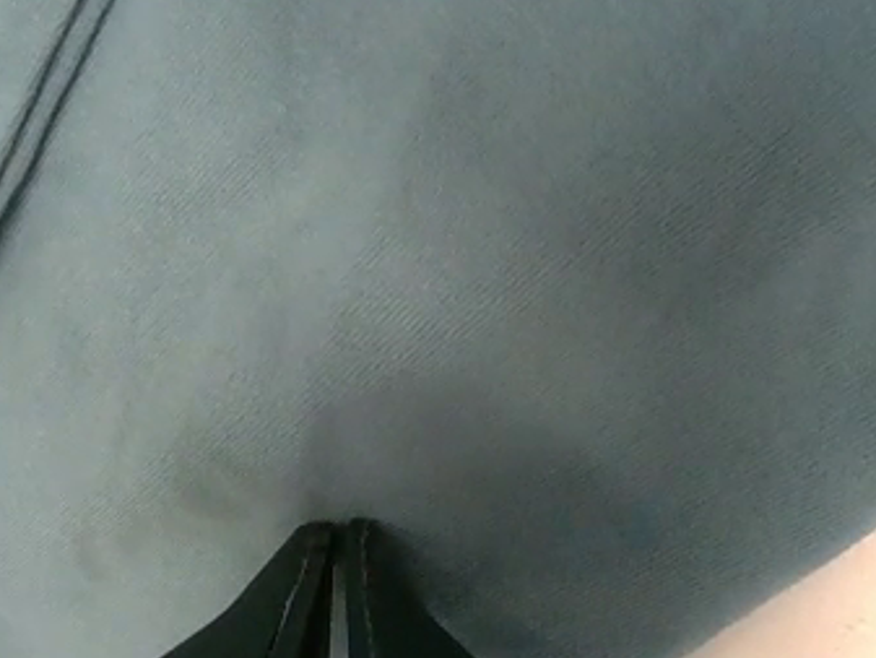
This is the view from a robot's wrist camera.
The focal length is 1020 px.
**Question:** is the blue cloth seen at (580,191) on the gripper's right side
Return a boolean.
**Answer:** True

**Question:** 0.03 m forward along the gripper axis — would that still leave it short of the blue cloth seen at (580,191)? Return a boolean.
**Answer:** False

